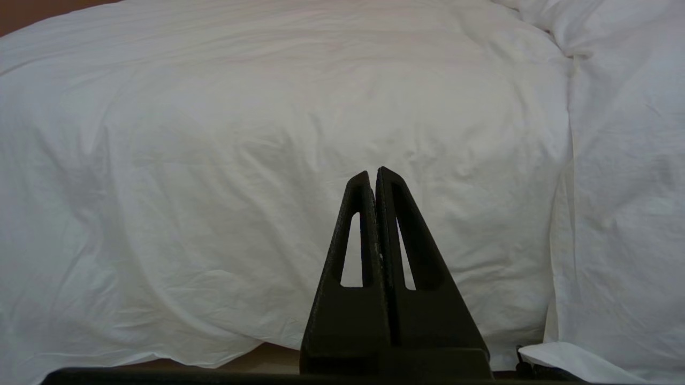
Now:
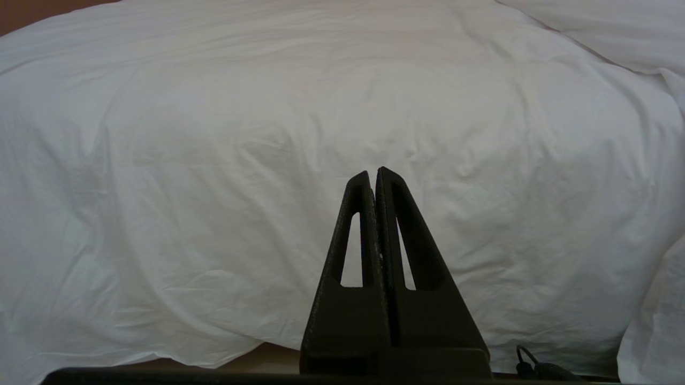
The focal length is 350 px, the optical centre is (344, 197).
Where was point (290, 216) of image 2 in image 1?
[290, 216]
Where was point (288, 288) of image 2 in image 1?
[288, 288]
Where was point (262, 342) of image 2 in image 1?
[262, 342]
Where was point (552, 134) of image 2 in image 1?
[550, 134]
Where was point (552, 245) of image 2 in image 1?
[551, 244]
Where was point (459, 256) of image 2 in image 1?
[459, 255]
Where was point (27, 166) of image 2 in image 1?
[26, 167]
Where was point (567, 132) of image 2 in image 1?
[565, 132]
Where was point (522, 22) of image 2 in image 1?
[520, 22]
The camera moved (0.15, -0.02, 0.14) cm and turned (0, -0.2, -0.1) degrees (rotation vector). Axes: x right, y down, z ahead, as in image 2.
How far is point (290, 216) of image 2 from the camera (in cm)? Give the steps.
In image 1: (290, 216)
Lens distortion: small
With the camera's turn undone = (290, 216) rotated by (0, 0.2, 0.1) degrees = (291, 216)
Parallax in x = 291 - 290 = 1 px, too small to triangulate
Depth by eye ~ 48.5 cm
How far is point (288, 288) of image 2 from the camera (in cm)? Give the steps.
In image 1: (288, 288)
Lens distortion: small
With the camera's turn undone = (288, 288) rotated by (0, 0.2, 0.1) degrees = (289, 288)
Parallax in x = 289 - 288 = 1 px, too small to triangulate
Depth by eye ~ 52.7 cm
